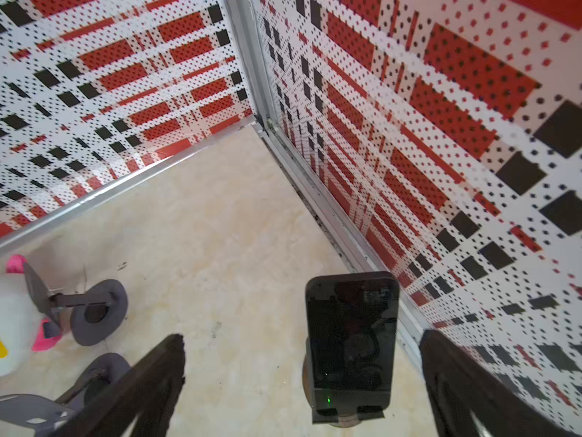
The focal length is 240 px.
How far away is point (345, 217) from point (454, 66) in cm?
30.8

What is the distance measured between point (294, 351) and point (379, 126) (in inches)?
10.80

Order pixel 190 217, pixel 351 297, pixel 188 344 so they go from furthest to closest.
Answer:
pixel 190 217, pixel 188 344, pixel 351 297

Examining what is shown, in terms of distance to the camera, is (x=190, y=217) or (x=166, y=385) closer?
(x=166, y=385)

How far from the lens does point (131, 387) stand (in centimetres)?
7.1

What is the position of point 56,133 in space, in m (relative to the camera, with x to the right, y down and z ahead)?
(-0.383, -0.131, 0.417)

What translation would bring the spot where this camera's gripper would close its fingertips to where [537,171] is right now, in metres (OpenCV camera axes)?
(0.136, -0.073, 0.036)

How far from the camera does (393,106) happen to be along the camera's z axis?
0.21 m

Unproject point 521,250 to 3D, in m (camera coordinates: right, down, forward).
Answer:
(0.162, 0.021, 0.163)

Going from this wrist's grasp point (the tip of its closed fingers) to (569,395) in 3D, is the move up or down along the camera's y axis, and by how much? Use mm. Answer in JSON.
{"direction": "down", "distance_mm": 85}

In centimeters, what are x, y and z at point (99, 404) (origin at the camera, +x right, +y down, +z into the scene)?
(-4.9, 4.4, 6.6)

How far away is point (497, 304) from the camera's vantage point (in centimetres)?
21.2

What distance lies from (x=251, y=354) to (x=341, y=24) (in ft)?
1.19

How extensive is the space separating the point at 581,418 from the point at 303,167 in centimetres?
44.9

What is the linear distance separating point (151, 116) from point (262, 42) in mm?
238

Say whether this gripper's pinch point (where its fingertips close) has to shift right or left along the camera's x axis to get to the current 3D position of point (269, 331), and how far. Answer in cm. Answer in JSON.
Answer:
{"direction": "left", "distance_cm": 3.1}

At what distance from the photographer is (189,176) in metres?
0.47

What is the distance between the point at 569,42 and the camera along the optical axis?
97mm

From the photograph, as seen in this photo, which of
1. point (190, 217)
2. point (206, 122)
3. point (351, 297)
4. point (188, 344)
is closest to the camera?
point (351, 297)

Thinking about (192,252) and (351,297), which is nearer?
(351,297)

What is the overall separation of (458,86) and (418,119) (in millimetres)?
42

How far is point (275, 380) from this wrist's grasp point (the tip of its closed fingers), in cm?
25.9

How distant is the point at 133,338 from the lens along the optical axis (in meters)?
0.36

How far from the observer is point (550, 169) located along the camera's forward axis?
12.5cm

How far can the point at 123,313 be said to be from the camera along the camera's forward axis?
0.37 metres

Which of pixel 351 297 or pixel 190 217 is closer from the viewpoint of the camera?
pixel 351 297

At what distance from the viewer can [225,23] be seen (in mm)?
399
